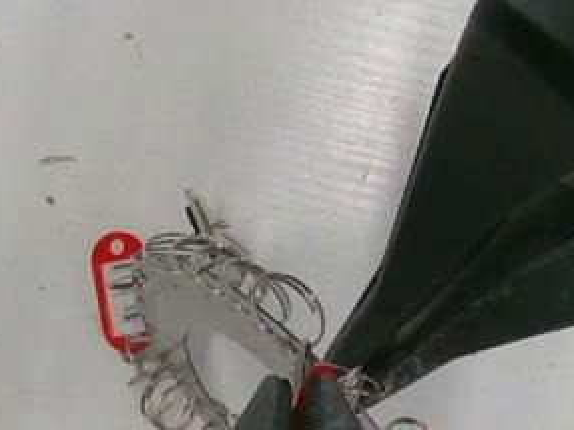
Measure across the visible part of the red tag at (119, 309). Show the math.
Actual size ≈ 4.9 cm
Endpoints: (114, 231), (122, 353)
Size in pixels = √((122 − 114)² + (353 − 231)²) = 122 px
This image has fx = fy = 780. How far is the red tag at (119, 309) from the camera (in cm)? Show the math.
Depth = focal length × actual size ÷ size in pixels = 780 × 4.9 ÷ 122 = 31.3 cm
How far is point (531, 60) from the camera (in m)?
0.088
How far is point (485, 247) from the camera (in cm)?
13.1
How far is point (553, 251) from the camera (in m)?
0.116
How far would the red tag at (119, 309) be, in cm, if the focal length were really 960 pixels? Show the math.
Depth = focal length × actual size ÷ size in pixels = 960 × 4.9 ÷ 122 = 38.6 cm
